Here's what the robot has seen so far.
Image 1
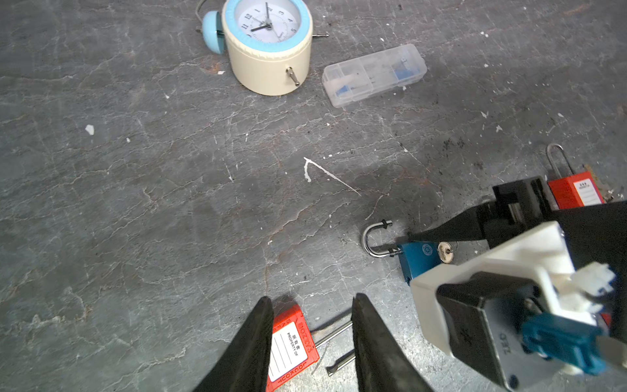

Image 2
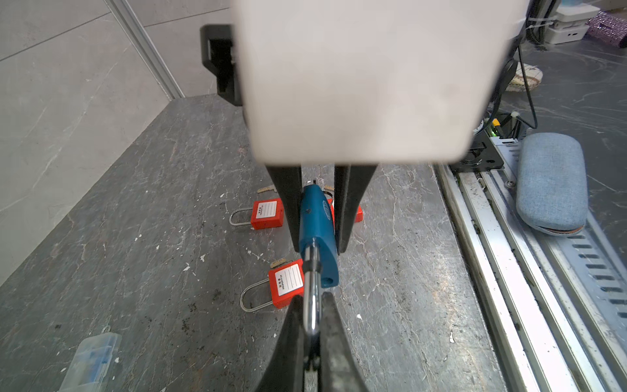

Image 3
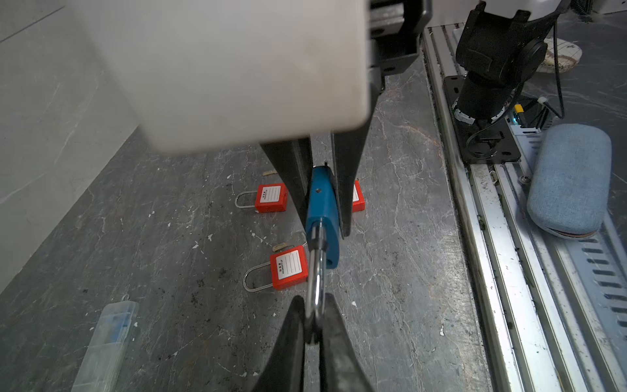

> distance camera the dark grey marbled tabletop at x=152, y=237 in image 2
14.5 inches
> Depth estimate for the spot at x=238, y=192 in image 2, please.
15.8 inches
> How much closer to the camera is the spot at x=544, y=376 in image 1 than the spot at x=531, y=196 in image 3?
6.7 inches
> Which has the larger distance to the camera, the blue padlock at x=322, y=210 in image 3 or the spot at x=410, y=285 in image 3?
the spot at x=410, y=285 in image 3
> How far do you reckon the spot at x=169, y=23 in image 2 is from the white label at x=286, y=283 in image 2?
29.1 inches
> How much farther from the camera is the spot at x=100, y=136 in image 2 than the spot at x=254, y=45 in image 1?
13.5 inches
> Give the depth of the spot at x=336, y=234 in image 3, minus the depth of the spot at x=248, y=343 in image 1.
1.1 inches
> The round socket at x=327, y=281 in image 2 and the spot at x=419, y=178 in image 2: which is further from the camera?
the spot at x=419, y=178 in image 2
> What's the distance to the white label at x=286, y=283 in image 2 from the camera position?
10.3 inches
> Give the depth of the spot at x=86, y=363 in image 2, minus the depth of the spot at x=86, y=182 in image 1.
2.2 inches
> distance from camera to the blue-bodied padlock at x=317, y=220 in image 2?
3.9 inches
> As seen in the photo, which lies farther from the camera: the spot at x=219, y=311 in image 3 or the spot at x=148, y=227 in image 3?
the spot at x=148, y=227 in image 3
